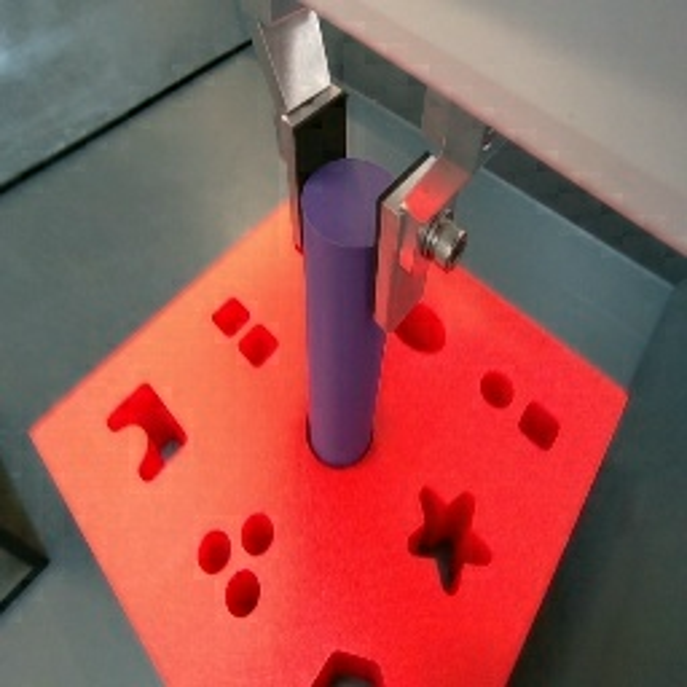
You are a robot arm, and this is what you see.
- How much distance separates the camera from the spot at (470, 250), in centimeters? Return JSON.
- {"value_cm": 35.3}
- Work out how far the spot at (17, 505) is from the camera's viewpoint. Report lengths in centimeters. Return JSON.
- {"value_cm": 23.3}
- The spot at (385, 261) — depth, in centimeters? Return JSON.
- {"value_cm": 12.0}
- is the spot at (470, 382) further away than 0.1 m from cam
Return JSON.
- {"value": true}
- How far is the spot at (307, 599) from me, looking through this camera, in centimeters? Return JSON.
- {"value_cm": 18.1}
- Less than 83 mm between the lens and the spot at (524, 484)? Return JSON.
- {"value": false}
